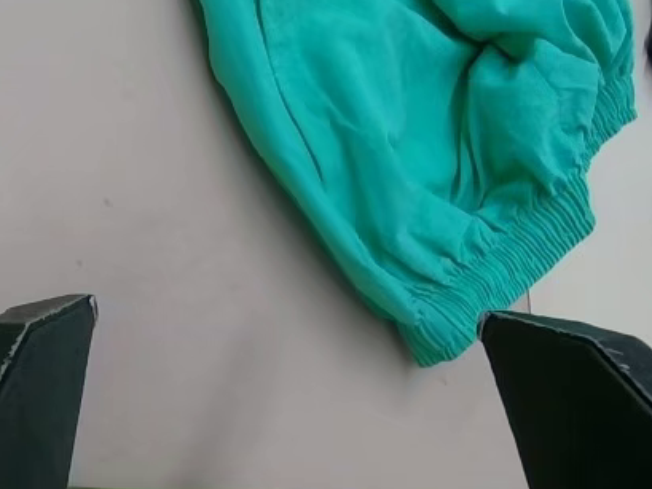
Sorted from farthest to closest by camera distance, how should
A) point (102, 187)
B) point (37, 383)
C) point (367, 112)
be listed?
point (367, 112) > point (102, 187) > point (37, 383)

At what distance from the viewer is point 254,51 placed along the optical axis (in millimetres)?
224

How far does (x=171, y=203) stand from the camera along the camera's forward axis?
0.204 meters

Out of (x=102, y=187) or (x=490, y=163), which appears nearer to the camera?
(x=102, y=187)

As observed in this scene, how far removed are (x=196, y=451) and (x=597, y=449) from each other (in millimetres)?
142

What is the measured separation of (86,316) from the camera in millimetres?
95

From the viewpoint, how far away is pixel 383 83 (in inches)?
10.59

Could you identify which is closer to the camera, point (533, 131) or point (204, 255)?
point (204, 255)

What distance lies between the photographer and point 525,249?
29.7cm

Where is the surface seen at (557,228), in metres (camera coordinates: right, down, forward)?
(0.104, -0.007, 0.302)

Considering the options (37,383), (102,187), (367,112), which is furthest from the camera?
(367,112)

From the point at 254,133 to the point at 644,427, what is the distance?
177mm

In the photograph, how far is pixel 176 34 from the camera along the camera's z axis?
218 mm

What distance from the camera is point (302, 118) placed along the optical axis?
0.763 feet

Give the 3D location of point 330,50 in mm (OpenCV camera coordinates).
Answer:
(1, -74, 249)

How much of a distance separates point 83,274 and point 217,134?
0.071m

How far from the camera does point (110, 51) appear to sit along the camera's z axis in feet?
0.656

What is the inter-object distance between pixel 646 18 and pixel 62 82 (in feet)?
1.540

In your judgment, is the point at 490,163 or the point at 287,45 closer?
the point at 287,45

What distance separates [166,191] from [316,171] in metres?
0.057

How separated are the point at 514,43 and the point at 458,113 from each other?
0.041 m

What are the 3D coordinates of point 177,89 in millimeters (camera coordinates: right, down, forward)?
(-51, -53, 214)

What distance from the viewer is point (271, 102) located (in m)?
0.224
